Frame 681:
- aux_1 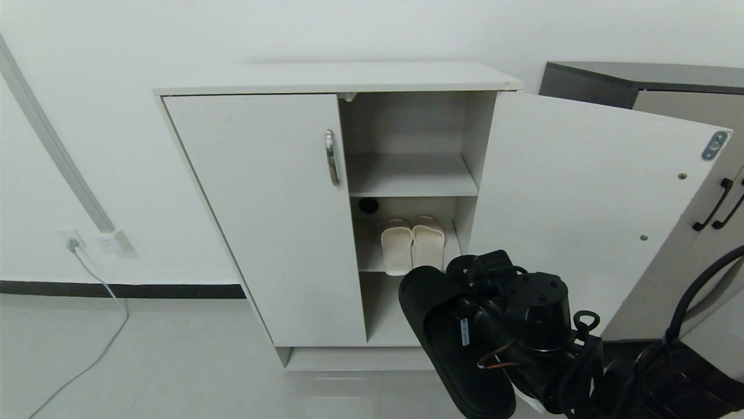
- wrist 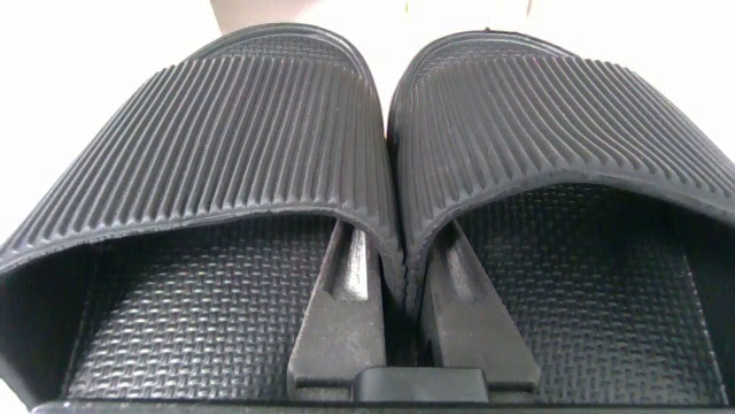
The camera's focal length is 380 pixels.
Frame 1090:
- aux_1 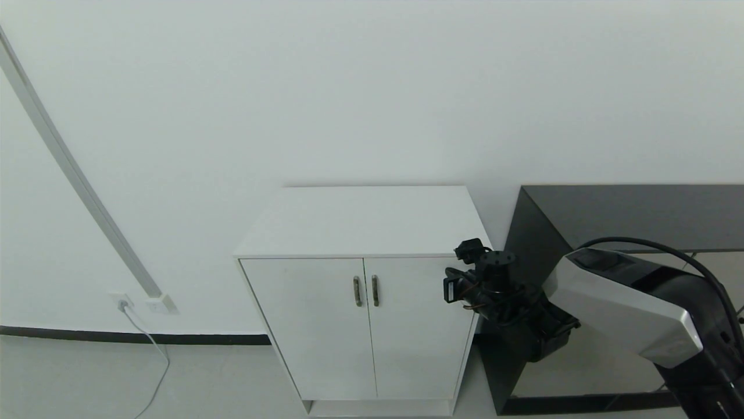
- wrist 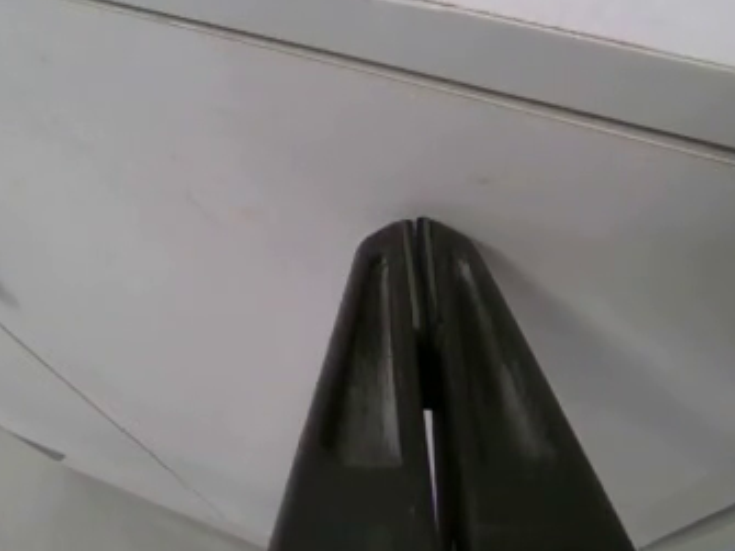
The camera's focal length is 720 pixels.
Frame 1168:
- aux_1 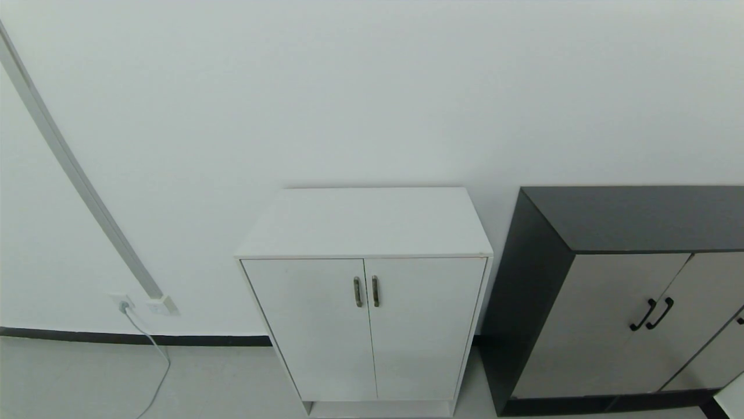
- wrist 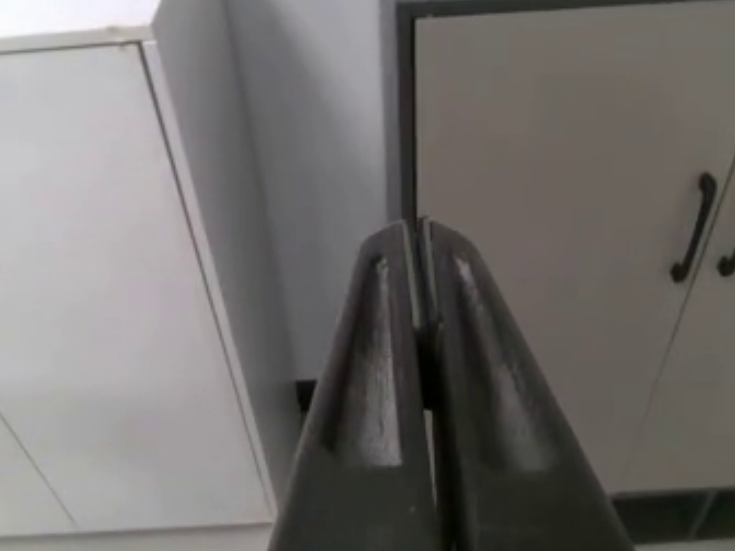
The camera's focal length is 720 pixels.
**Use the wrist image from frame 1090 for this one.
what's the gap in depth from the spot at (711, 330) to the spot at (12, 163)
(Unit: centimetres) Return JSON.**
{"estimate_cm": 5.3}

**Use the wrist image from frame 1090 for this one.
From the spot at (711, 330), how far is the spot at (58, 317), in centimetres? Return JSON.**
{"estimate_cm": 24.5}

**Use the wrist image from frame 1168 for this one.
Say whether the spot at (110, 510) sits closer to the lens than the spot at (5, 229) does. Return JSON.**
{"estimate": false}

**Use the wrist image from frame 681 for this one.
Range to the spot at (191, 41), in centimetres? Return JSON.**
{"estimate_cm": 36.1}

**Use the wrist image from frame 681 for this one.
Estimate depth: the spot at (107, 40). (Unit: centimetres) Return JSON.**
{"estimate_cm": 39.7}

